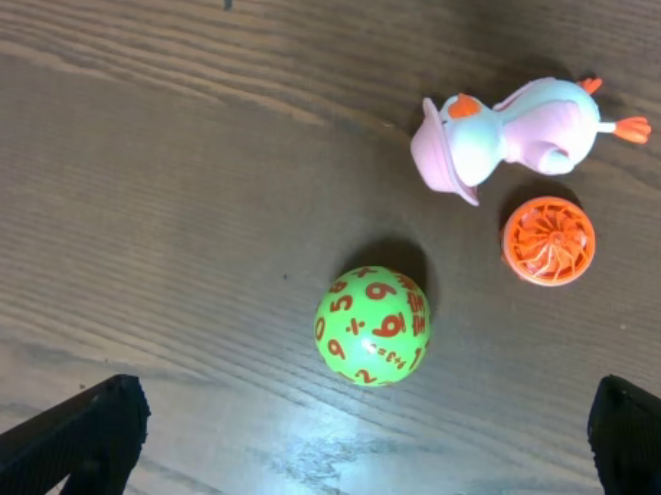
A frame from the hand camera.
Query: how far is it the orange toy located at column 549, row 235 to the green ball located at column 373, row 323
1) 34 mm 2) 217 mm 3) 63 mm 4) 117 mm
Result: 4) 117 mm
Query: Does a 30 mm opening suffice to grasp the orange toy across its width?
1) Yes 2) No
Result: 2) No
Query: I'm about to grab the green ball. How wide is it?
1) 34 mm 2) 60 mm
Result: 2) 60 mm
